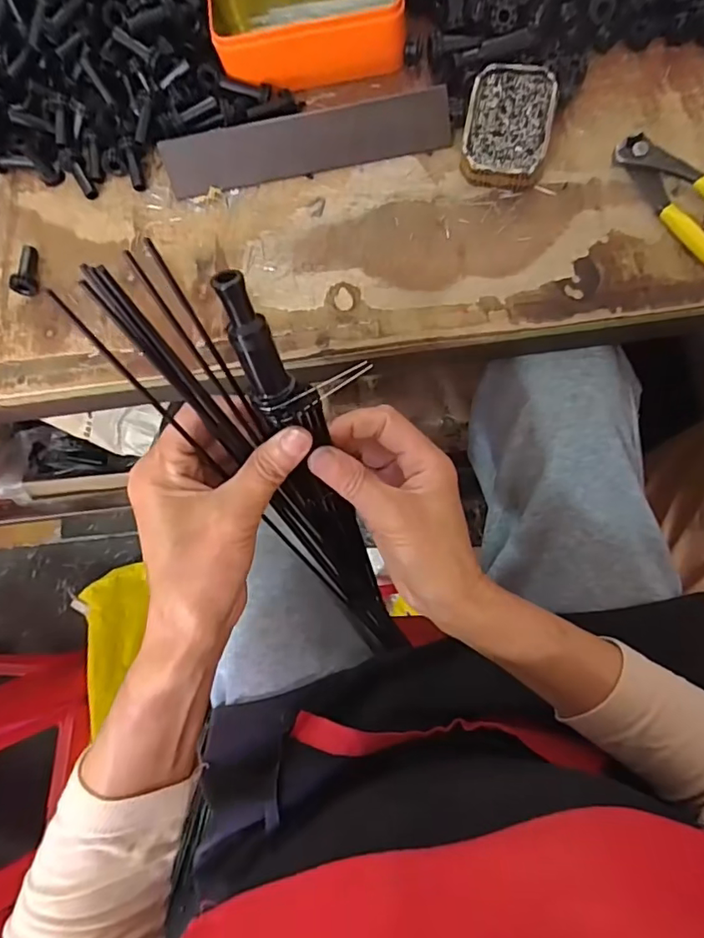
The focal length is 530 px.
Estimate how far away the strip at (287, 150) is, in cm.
40.3
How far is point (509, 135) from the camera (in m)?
0.38
